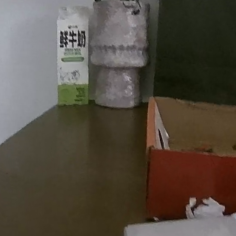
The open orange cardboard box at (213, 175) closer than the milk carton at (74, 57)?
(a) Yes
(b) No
a
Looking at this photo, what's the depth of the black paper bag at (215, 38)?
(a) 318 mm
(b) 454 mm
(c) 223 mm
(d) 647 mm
d
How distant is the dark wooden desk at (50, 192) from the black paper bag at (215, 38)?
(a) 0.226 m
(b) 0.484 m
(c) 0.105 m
b
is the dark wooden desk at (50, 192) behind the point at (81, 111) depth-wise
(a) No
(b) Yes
a
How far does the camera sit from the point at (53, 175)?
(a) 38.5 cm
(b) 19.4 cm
a
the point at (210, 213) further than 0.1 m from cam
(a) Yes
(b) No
a
